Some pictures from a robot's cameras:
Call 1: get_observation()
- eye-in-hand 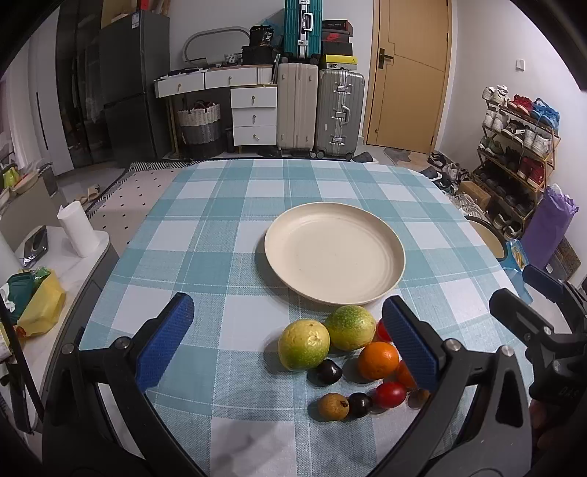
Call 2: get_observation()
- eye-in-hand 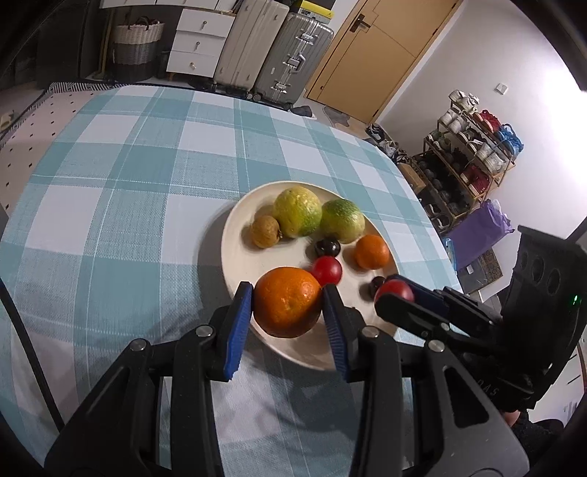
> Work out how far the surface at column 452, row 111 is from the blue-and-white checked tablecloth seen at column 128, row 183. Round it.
about 1.92 m
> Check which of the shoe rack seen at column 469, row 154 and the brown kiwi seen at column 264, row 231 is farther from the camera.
the shoe rack
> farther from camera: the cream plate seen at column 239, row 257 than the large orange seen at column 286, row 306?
yes
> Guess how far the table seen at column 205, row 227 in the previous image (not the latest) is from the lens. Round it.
about 0.36 m
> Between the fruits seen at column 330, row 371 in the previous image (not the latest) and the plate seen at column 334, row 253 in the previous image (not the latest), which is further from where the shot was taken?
the plate
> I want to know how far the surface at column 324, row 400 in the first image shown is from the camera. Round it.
about 0.15 m
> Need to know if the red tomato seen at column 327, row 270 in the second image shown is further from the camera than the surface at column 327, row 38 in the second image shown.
no
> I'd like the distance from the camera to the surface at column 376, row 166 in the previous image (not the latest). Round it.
about 0.58 m
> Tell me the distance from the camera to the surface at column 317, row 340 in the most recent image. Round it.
about 0.18 m
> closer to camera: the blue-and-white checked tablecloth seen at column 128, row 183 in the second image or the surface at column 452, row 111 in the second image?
the blue-and-white checked tablecloth seen at column 128, row 183 in the second image
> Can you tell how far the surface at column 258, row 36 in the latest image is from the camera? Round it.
about 1.01 m
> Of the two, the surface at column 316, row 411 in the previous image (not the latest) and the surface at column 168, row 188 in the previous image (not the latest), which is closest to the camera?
the surface at column 316, row 411 in the previous image (not the latest)
